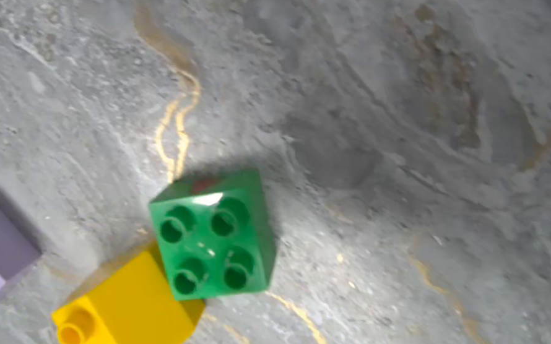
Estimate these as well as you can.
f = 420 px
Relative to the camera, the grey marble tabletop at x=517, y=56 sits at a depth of 0.116 meters.
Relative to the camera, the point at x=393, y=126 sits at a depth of 0.126 meters.
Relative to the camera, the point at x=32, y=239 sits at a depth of 0.157 meters.
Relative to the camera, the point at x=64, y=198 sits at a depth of 0.150 meters.
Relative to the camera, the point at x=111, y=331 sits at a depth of 0.129 meters.
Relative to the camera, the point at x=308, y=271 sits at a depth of 0.143 meters.
